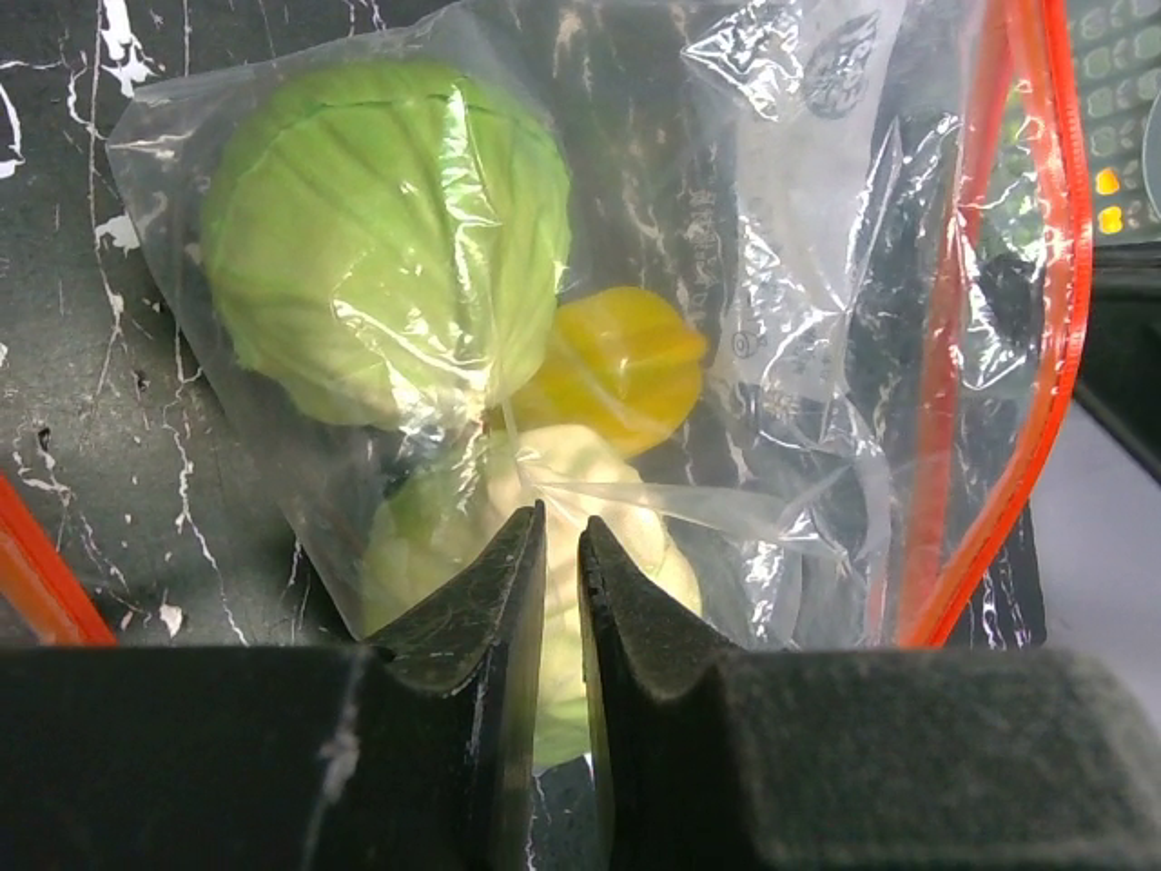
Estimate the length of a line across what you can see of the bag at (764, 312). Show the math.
Actual span ≈ 23.3 cm
Edges: (252, 450), (1089, 225)
Apparent span = √((1089 - 252)² + (450 - 225)²) = 867 px
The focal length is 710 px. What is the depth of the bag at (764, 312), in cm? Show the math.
Distance = focal length × actual span / apparent span = 710 × 23.3 / 867 = 19.1 cm
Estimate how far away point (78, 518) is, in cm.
18.5
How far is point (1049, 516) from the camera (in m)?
0.650
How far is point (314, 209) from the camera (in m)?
0.161
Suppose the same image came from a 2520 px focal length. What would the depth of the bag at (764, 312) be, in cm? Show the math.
Distance = focal length × actual span / apparent span = 2520 × 23.3 / 867 = 67.7 cm
